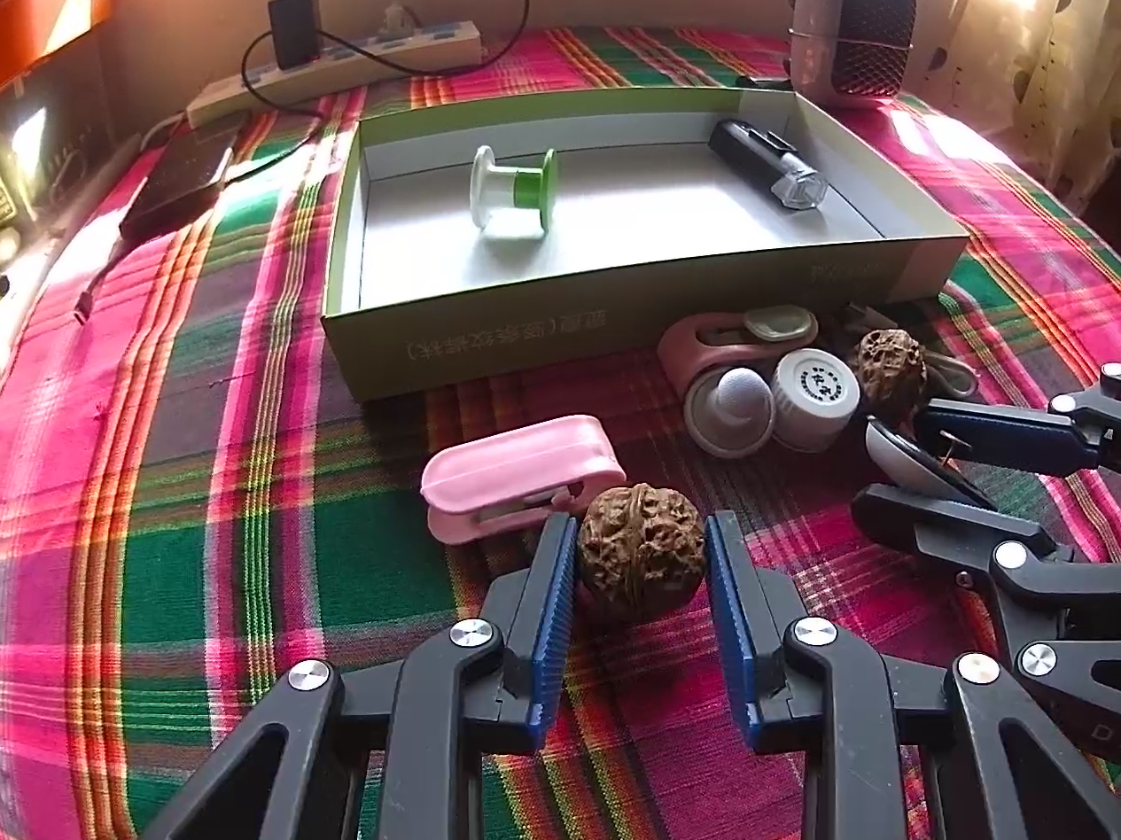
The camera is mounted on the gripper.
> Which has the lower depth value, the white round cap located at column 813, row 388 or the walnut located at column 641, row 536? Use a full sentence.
Comparing how far the white round cap located at column 813, row 388 and the walnut located at column 641, row 536 are from the camera, the nearer is the walnut.
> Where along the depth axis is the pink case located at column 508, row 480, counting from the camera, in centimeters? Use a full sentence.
Looking through the camera, the pink case located at column 508, row 480 is about 12 cm away.
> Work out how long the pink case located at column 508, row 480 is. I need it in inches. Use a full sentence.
Lengthwise, the pink case located at column 508, row 480 comes in at around 2 in.
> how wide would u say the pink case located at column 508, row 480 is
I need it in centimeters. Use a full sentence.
The physical width of the pink case located at column 508, row 480 comes out to 2 cm.
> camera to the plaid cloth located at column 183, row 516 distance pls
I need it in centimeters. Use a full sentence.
The plaid cloth located at column 183, row 516 has a depth from the camera of 12 cm.
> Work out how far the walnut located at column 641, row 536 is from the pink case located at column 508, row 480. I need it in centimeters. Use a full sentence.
Measured point to point, the walnut located at column 641, row 536 and the pink case located at column 508, row 480 are 3 cm apart.
